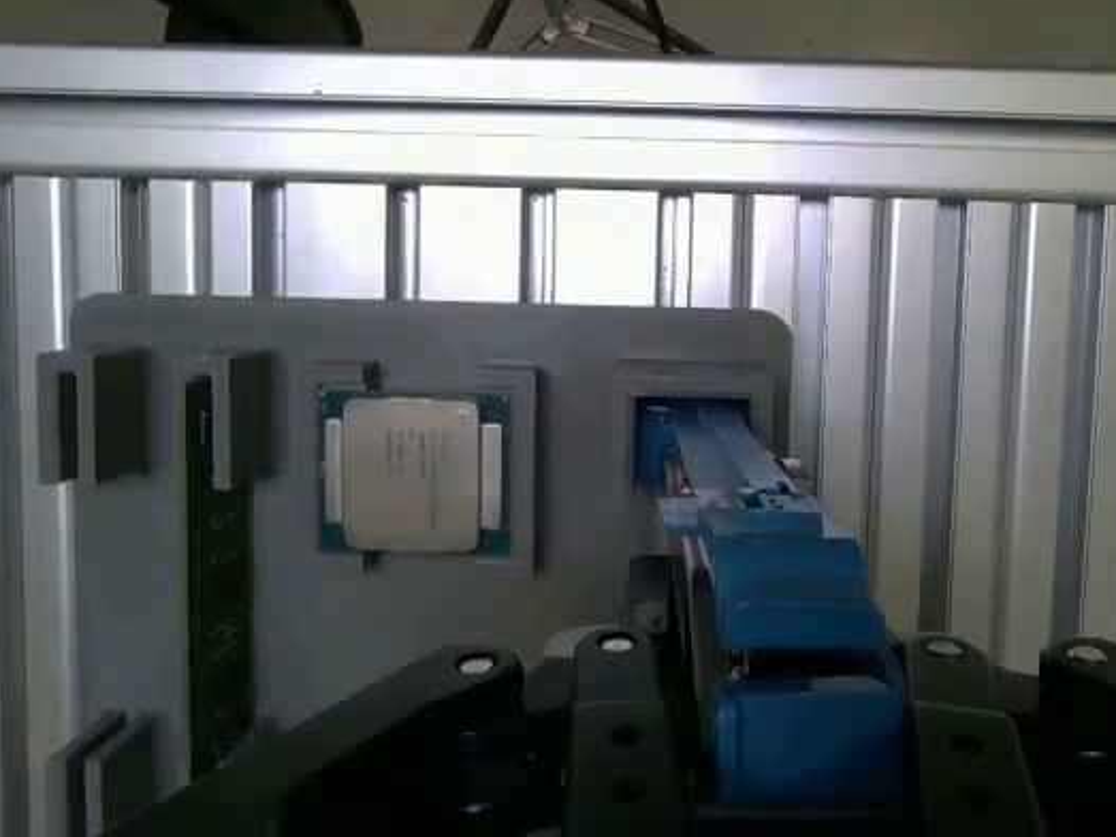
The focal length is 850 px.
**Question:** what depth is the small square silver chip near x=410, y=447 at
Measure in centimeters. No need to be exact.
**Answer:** Approx. 23cm.

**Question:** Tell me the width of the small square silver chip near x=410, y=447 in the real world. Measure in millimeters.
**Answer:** Approx. 37mm.

